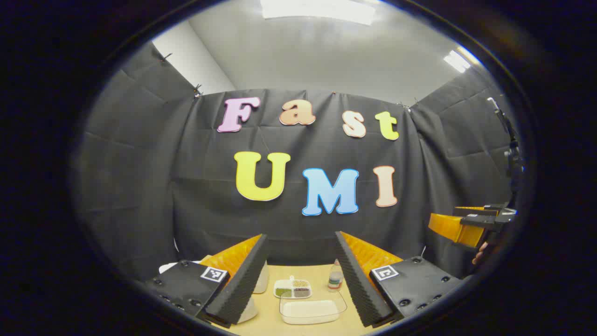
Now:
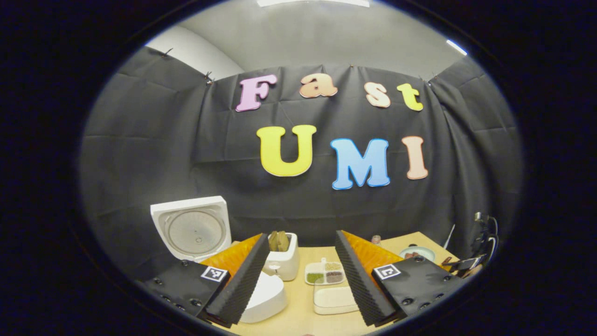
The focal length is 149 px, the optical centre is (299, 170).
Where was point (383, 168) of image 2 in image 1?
[352, 197]
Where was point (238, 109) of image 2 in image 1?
[219, 129]
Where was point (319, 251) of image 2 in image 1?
[287, 269]
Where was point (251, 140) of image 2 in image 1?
[228, 162]
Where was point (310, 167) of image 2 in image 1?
[281, 193]
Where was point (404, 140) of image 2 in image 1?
[375, 170]
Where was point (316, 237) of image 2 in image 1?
[285, 257]
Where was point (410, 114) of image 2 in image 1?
[385, 143]
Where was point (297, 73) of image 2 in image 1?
[280, 97]
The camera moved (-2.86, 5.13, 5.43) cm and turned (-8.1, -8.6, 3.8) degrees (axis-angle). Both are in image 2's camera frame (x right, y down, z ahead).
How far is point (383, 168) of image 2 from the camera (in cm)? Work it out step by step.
Same point in image 1: (352, 197)
Lens distortion: too large to triangulate
Depth by eye ≈ 78.1 cm
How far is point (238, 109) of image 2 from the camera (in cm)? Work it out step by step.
Same point in image 1: (219, 129)
Lens distortion: too large to triangulate
Depth by eye ≈ 91.6 cm
